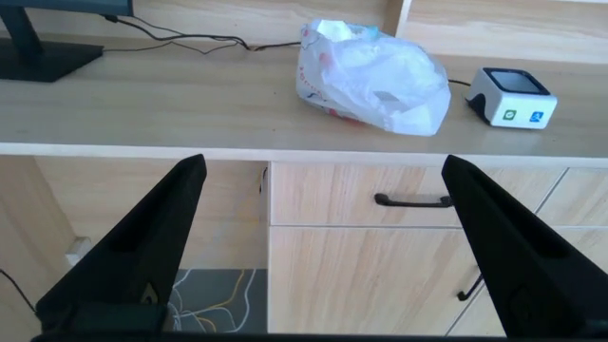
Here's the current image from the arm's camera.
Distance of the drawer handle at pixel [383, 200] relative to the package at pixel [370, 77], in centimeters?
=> 19.3
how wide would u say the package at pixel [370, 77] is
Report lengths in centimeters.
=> 10.5
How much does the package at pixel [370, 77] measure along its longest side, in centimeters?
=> 21.5
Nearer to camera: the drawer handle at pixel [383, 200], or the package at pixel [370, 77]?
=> package
